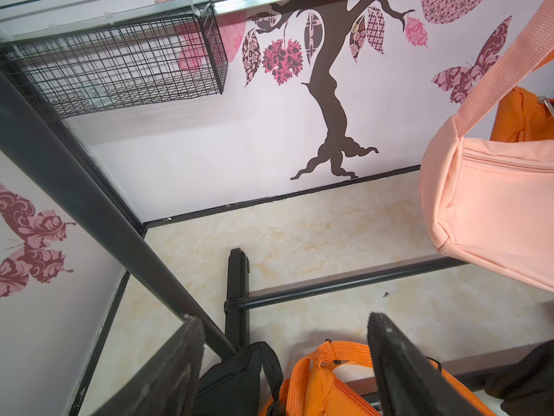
<question>Which way should the end effector shift to line up with the orange bag at 313,393, left or right?</question>
<answer>Right.</answer>
<question>State whether the peach bag at 516,202 appears left or right of the gripper.</question>
<answer>Right.</answer>
<question>The peach bag at 516,202: still ahead of the fingertips after they advance 4 in in the direction they face? Reply YES or NO.</question>
<answer>YES.</answer>
<question>My camera shows the orange bag at 313,393; should I move up or down in this frame to point straight at it?</question>
<answer>Down.</answer>
<question>Please estimate how far the orange bag at 313,393 lies ahead of the gripper tips along its pointing axis.</question>
<answer>3.8 in.</answer>
